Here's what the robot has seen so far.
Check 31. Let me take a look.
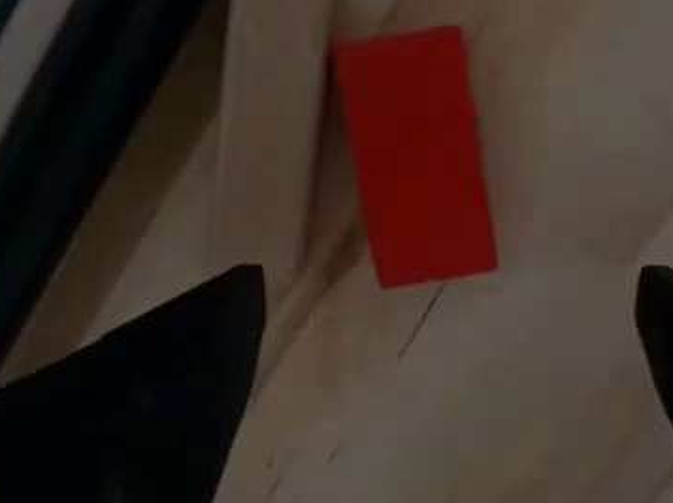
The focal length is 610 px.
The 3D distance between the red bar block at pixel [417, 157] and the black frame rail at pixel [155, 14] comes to 3 inches.
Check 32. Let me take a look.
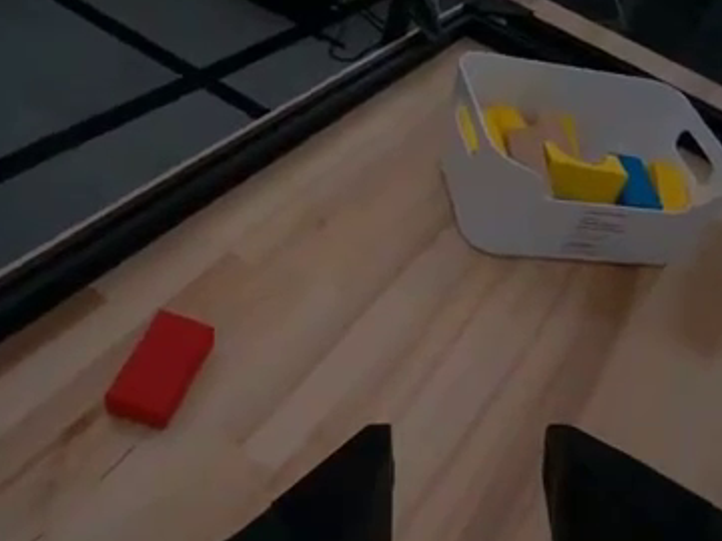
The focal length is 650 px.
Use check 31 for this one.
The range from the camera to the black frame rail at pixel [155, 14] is 6 inches.
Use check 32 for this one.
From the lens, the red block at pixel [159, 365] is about 13 inches away.
